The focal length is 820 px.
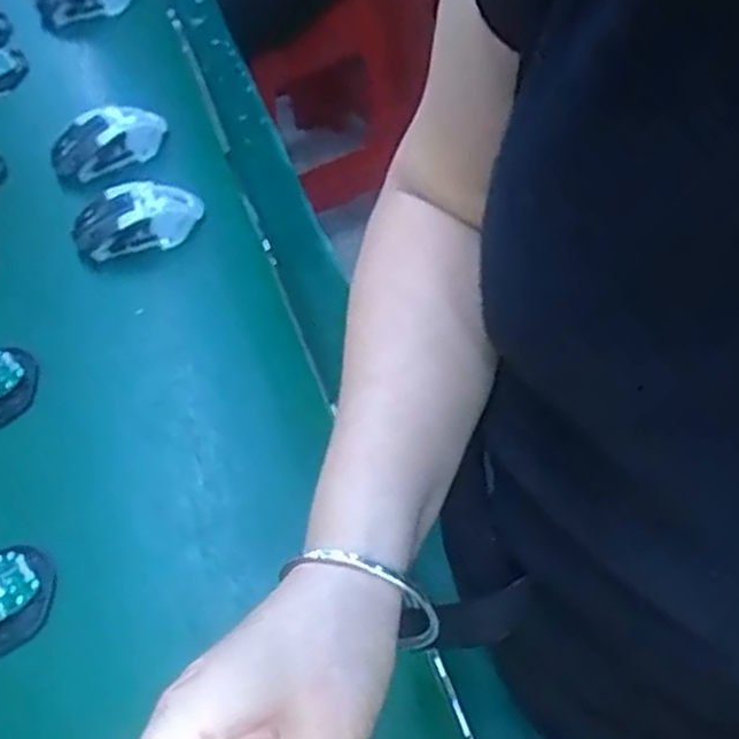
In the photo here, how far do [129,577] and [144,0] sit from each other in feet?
2.387

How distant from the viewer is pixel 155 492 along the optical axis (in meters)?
0.590

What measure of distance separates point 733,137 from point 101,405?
1.710 ft

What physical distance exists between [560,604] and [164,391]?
396 mm

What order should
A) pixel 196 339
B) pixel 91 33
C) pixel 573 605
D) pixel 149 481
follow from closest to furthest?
pixel 573 605, pixel 149 481, pixel 196 339, pixel 91 33

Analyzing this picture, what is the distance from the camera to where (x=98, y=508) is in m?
0.581

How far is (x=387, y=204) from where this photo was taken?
400 mm

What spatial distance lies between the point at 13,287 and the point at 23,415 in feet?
0.478

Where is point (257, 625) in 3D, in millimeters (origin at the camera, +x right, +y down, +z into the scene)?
(-38, 87, 269)

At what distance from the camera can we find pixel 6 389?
2.130 ft

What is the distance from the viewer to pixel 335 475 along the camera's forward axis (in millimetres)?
315

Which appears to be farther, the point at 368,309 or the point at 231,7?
the point at 231,7

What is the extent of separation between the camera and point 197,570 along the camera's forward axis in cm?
55.3

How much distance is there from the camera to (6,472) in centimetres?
60.2

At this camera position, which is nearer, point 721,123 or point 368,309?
point 721,123

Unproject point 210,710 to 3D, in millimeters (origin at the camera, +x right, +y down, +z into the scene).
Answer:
(-51, 109, 250)

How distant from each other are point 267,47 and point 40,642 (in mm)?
1149

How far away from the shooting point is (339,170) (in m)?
1.724

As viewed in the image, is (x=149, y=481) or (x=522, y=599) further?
(x=149, y=481)

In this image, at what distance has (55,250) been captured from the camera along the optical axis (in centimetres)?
73.7

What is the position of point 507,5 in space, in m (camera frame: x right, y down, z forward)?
(0.043, -0.113, 0.279)

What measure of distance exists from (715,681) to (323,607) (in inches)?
5.47

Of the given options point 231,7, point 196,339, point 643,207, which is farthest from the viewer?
point 231,7
